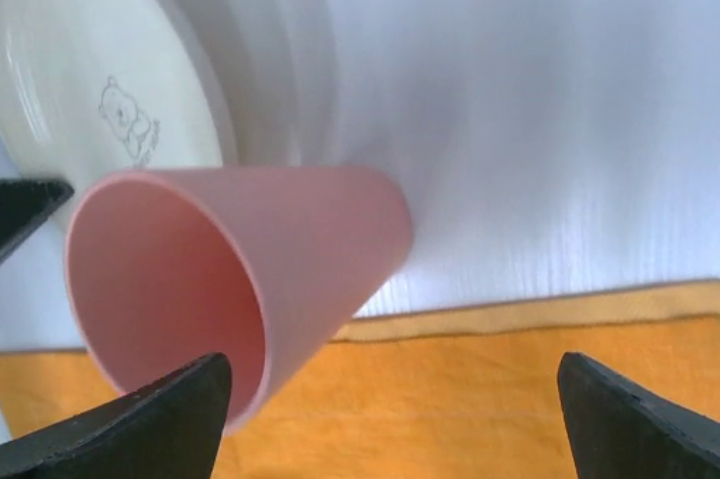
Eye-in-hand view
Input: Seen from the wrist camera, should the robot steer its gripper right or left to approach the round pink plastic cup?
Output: Left.
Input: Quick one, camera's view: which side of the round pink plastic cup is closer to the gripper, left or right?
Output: Right.
